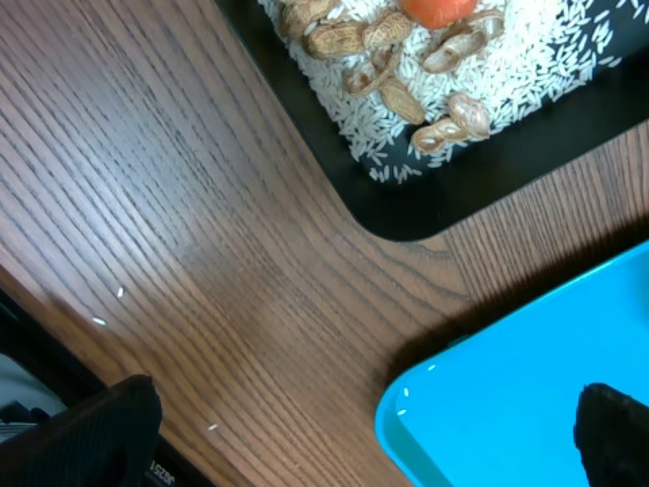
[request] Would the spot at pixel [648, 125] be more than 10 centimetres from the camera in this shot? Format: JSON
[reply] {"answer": true}
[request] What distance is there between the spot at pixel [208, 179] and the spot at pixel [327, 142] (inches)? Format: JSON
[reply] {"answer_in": 2.2}
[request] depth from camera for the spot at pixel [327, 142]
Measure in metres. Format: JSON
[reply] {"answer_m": 0.182}
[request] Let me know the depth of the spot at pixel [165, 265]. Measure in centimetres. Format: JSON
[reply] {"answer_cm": 22.0}
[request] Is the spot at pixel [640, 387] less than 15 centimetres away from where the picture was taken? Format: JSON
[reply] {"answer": false}
